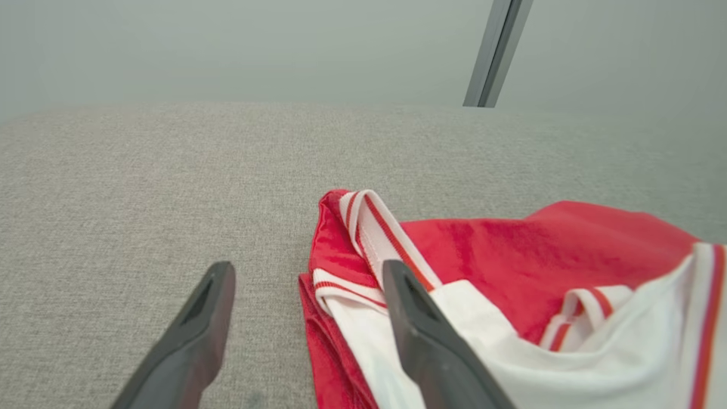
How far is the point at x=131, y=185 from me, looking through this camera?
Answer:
The camera is 23.5 cm from the point at x=131, y=185.
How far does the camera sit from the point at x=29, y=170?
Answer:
Depth: 24.7 cm.
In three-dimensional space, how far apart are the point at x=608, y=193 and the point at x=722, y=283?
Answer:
They're about 17.1 cm apart.
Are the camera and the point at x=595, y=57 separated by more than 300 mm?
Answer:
Yes
